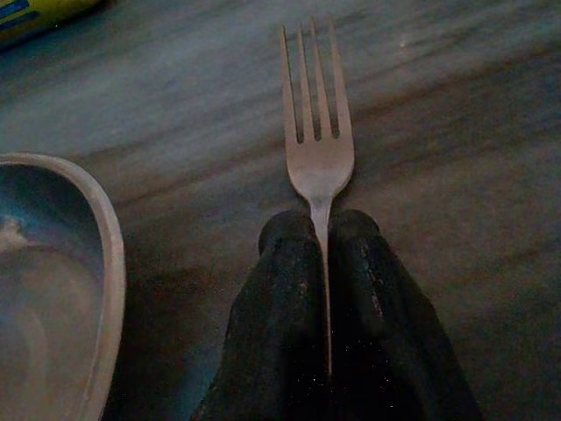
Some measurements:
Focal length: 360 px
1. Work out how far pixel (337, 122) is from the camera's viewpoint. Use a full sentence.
The scene depth at pixel (337, 122) is 5.1 in.
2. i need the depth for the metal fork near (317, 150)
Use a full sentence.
The z-distance from the camera to the metal fork near (317, 150) is 4.9 in.
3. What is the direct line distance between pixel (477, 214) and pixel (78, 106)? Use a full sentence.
Pixel (477, 214) and pixel (78, 106) sit about 7.3 in from each other.
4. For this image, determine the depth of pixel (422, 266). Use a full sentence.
Pixel (422, 266) sits 3.5 in from the camera.
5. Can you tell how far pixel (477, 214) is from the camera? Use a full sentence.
The camera sees pixel (477, 214) at a depth of 3.8 in.
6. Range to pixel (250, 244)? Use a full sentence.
Along the camera's viewing axis, pixel (250, 244) is 4.2 in out.
